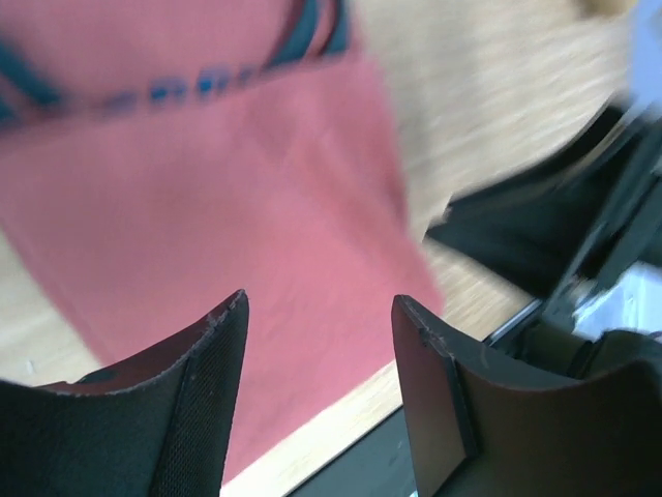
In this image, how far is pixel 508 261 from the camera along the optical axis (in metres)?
0.23

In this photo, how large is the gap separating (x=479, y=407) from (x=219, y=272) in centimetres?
20.6

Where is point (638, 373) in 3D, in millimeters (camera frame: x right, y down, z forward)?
(29, 12, 38)

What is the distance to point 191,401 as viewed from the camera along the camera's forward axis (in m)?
0.08

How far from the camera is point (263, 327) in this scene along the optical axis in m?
0.27

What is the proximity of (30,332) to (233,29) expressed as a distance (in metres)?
0.20

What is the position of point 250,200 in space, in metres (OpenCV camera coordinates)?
(-0.051, -0.032, 0.255)

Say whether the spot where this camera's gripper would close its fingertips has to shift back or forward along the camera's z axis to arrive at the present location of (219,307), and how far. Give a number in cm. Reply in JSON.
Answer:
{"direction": "back", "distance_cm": 2.1}

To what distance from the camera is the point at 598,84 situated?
1.514ft

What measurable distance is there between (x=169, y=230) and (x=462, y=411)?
0.20 m

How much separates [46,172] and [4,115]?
0.092 feet

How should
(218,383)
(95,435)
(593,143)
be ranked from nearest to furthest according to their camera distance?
(95,435) → (218,383) → (593,143)

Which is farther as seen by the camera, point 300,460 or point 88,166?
point 300,460

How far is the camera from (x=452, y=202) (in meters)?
0.29

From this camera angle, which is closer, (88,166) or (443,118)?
(88,166)

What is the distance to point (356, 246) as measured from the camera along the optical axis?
0.30 m

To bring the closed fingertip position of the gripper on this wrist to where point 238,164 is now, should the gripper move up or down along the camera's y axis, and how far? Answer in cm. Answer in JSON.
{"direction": "up", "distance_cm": 7.1}

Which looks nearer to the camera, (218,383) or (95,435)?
(95,435)

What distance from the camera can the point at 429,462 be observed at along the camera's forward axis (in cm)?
9.7

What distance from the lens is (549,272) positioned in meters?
0.22

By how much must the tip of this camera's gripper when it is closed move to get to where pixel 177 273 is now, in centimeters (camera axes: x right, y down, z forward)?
(-8.7, -0.5, 8.8)

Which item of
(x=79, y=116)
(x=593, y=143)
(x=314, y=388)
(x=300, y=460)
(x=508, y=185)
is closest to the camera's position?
(x=79, y=116)

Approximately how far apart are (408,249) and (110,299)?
0.22 meters

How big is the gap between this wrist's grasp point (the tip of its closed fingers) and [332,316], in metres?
0.15

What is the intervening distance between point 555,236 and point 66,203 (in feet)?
0.82

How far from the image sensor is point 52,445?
4.6 cm

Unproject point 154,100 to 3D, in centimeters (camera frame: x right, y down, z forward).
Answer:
(-9.4, -8.0, 21.4)
